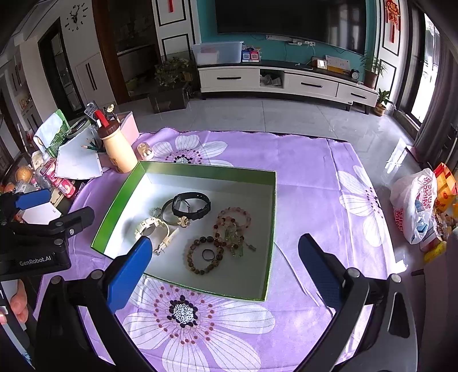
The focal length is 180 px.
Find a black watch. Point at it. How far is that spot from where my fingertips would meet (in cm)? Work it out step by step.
Where the fingertips would meet: at (228, 234), depth ≈ 12.9 cm
Black watch: at (197, 215), depth ≈ 30.8 cm
Forward = object depth - fingertip depth = 30.8 - 12.9 = 17.9 cm
Right of the fingertips ≈ -5.2 cm
Down from the fingertips ≈ 1.5 cm
Straight-line distance = √(forward² + right² + down²) = √(17.9² + (-5.2)² + 1.5²) = 18.7 cm
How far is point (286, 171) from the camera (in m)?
0.387
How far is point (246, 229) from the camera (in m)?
0.301
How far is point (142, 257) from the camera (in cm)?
9.3
